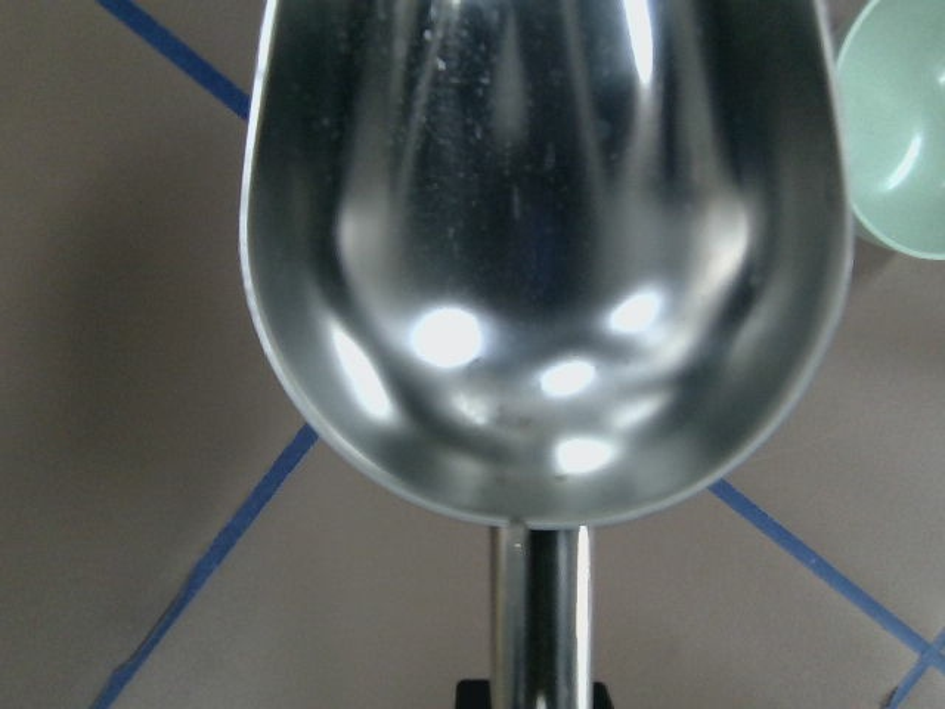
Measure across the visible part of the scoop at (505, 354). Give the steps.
Physical span ≈ 11.4 cm
Endpoints: (267, 354), (821, 354)
Span in pixels = 821 − 267 = 554 px
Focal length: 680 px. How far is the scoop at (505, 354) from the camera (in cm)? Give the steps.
Depth = focal length × physical span / span in pixels = 680 × 11.4 / 554 = 14.0 cm
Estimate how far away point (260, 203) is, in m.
0.144
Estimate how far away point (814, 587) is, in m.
0.408
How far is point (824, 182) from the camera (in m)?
0.146
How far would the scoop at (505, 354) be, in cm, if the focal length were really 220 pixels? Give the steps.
Depth = focal length × physical span / span in pixels = 220 × 11.4 / 554 = 4.5 cm
